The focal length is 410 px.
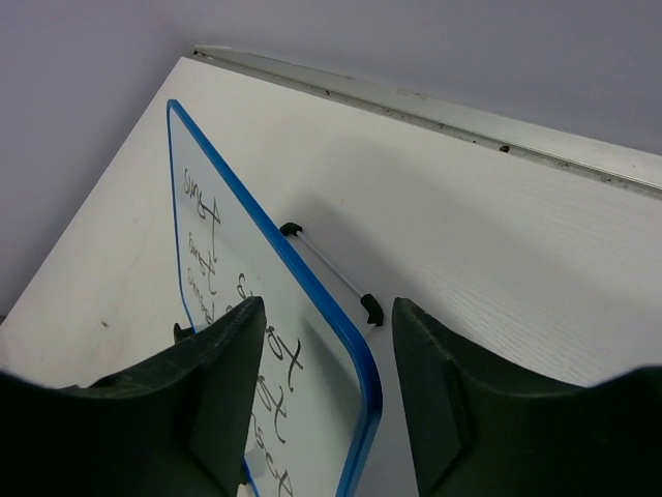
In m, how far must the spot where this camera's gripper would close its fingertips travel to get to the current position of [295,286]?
0.014

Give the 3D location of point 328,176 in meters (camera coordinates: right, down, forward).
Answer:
(0.000, -0.070, 0.407)

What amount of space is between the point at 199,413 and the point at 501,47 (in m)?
0.284

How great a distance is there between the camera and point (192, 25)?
77.2 cm

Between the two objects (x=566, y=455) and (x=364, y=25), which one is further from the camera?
(x=364, y=25)

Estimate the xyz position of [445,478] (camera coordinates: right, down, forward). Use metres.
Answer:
(0.022, 0.043, 0.075)

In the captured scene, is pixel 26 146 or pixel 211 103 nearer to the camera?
pixel 211 103

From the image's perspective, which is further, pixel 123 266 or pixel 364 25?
pixel 123 266

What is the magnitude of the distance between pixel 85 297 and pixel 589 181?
2.291 ft

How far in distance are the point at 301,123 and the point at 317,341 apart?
373mm

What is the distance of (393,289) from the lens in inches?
12.06

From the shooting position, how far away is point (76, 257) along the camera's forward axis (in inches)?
29.94

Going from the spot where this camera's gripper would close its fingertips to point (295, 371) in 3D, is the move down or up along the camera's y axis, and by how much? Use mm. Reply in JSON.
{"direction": "down", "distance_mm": 34}

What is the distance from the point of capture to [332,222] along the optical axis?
0.375 m

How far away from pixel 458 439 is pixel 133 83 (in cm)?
99.1

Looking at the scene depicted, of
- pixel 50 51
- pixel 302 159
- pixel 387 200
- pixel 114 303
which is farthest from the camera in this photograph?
pixel 50 51

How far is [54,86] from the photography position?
0.792 metres

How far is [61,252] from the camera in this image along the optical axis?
824mm

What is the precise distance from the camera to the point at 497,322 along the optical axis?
0.824 feet

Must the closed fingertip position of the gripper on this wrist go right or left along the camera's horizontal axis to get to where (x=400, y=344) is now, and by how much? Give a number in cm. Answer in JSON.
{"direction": "right", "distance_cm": 2.4}

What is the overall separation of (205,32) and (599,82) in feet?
2.370

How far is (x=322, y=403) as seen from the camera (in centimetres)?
15.6

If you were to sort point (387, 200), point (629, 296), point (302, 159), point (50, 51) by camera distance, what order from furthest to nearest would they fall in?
point (50, 51) → point (302, 159) → point (387, 200) → point (629, 296)

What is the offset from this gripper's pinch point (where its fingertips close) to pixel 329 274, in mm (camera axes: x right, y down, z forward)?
(3, 5, 201)

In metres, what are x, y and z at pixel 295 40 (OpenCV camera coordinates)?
(-0.041, -0.252, 0.495)

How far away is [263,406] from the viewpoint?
0.745 ft

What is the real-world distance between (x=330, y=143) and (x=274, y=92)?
174mm
